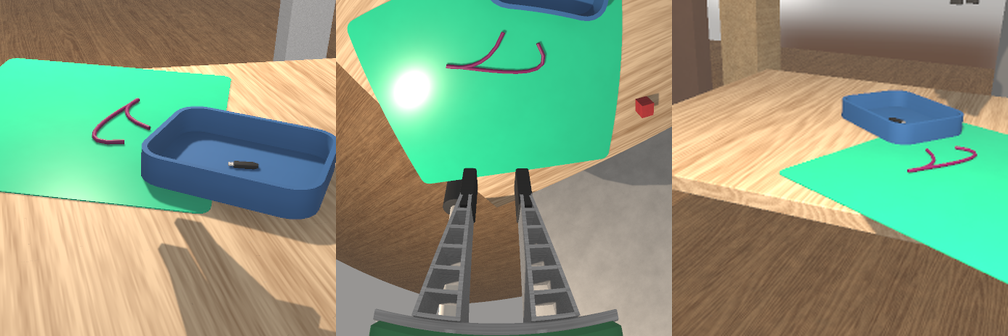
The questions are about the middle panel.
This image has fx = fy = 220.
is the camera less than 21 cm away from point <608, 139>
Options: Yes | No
No
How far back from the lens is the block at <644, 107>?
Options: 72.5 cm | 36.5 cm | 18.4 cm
36.5 cm
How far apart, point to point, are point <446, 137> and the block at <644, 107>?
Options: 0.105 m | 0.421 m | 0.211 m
0.421 m
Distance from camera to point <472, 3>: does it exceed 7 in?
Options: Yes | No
Yes
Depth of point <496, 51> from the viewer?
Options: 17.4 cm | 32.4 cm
32.4 cm
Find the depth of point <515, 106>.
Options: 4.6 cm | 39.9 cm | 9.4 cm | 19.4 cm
39.9 cm
